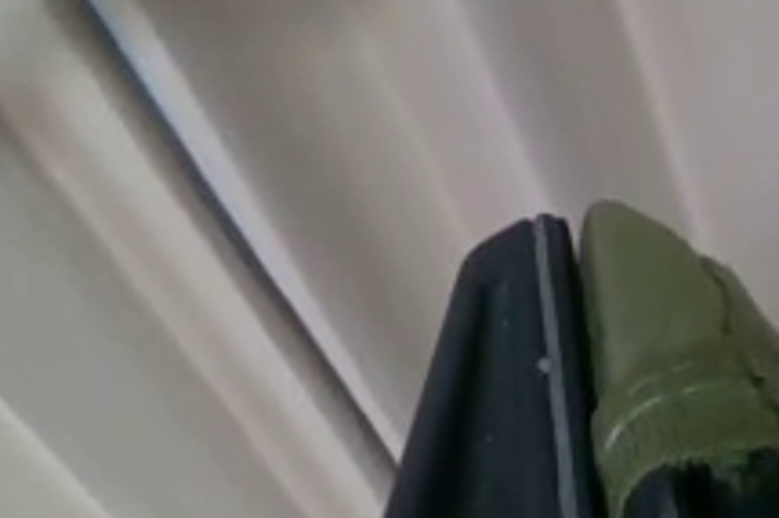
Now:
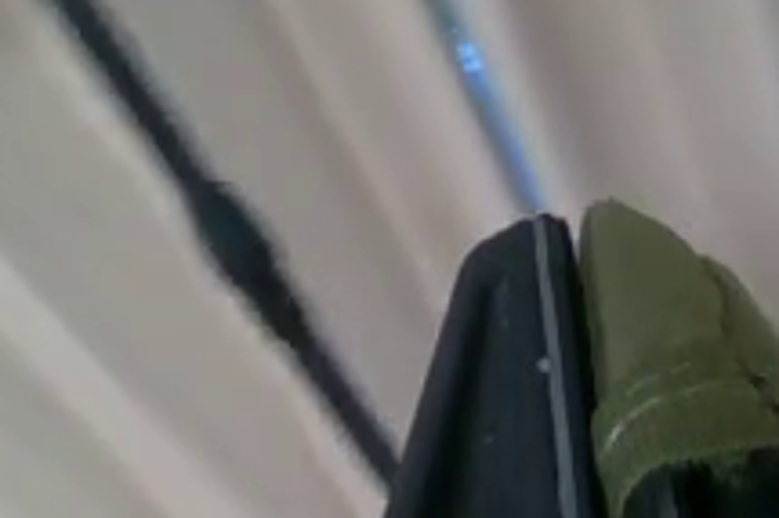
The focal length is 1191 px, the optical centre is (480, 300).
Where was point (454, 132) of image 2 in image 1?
[256, 328]
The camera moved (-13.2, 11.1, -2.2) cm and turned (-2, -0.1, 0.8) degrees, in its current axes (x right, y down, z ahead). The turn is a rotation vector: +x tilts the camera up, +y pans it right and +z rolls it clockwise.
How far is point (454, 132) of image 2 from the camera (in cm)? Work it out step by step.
Same point in image 1: (256, 328)
Lens distortion: small
Without the rotation = (256, 328) rotated by (2, 0.1, -0.8) degrees = (258, 290)
Shift in x = 258 - 454 = -196 px
Pixels from centre = 258 - 480 = -222 px
Depth = (focal length * move right - pixels from centre * move ahead) / shift = (1191 * (-13.2) - (-222) * (-2.2)) / (-196) = (-15721.2 - 488.4) / (-196) = -16209.6 / (-196) = 82.7 cm
